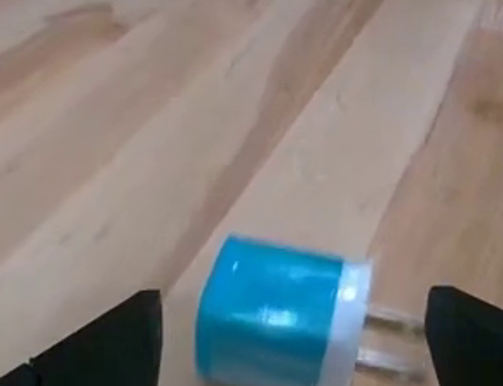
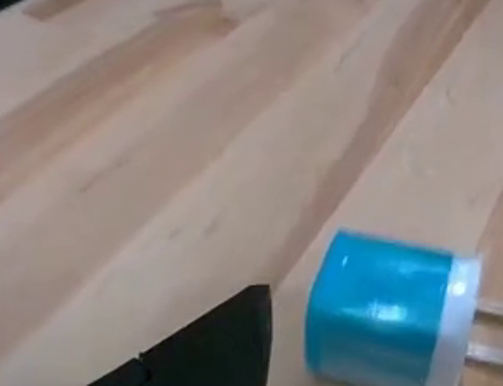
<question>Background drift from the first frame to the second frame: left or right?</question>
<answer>right</answer>
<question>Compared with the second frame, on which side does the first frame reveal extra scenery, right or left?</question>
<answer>right</answer>
